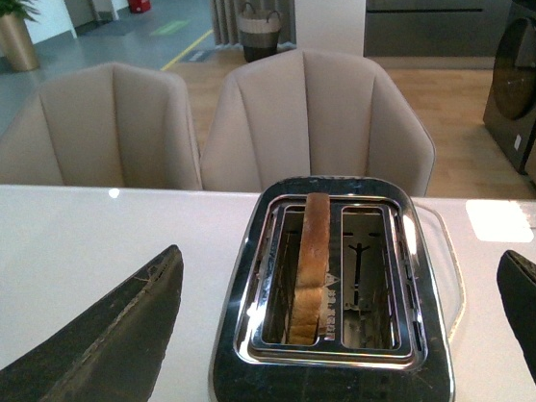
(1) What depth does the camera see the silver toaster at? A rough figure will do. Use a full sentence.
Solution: The silver toaster is at a depth of 11 in.
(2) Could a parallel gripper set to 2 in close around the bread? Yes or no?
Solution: Yes.
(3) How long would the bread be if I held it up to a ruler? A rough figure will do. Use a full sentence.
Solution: A ruler laid along the bread would read about 5 in.
